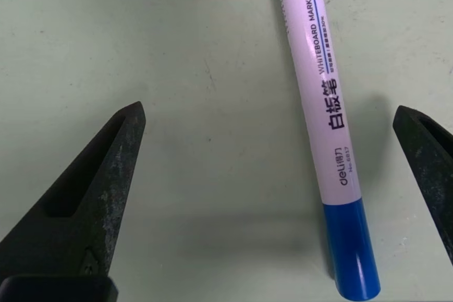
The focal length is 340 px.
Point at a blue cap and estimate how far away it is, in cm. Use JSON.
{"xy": [352, 251], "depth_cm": 12.8}
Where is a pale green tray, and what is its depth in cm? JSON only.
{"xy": [66, 38], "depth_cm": 15.1}
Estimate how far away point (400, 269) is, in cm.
14.0
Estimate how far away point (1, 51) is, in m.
0.15
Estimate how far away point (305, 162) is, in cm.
14.2
